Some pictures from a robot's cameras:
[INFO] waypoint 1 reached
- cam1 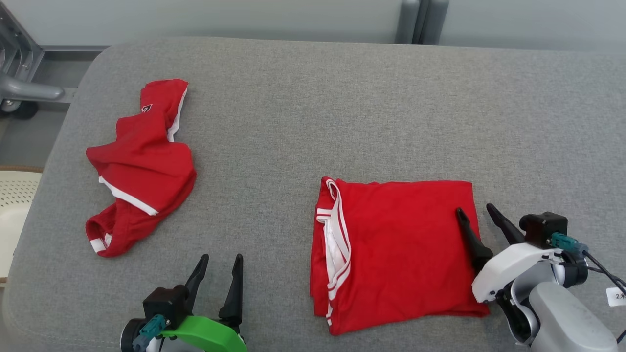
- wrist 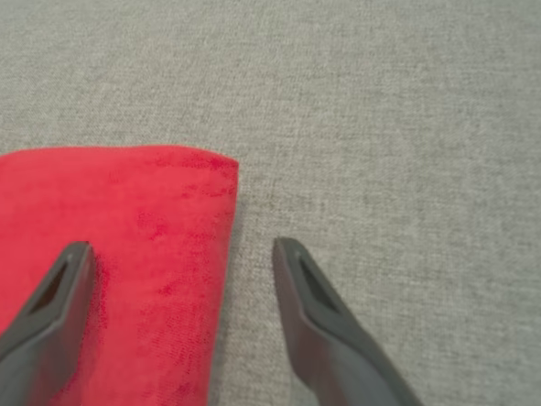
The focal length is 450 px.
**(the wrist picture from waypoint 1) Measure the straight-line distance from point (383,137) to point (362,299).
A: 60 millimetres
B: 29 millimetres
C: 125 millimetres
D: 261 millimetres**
A

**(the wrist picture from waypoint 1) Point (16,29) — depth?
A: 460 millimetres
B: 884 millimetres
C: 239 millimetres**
C

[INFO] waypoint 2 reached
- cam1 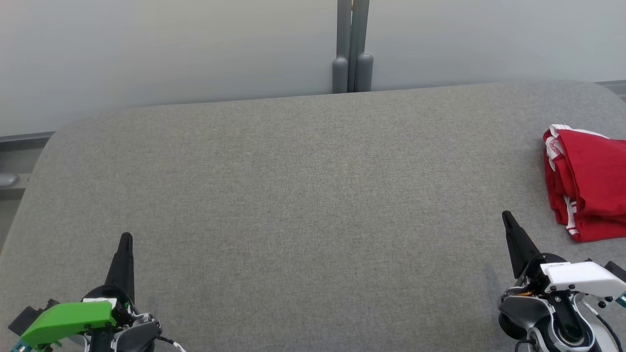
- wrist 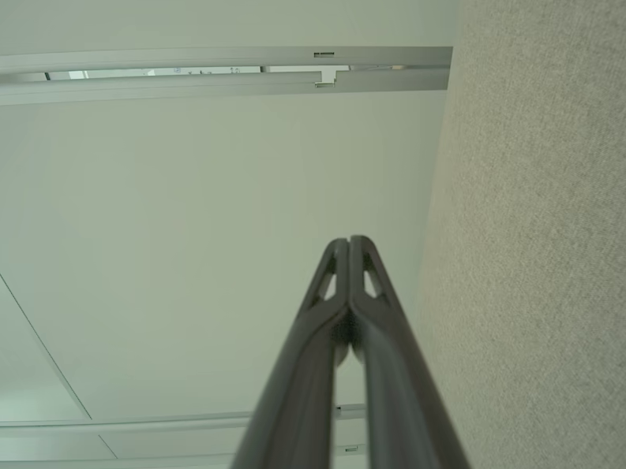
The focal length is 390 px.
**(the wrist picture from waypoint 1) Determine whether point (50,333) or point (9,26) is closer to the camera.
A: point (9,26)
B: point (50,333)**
B

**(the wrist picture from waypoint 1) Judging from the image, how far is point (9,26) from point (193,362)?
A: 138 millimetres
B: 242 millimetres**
B

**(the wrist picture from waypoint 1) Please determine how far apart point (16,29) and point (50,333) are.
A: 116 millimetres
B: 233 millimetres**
B

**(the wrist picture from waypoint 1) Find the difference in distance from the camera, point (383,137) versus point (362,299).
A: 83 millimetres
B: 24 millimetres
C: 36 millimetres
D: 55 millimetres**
C

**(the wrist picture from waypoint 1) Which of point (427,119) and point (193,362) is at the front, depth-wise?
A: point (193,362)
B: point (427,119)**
A

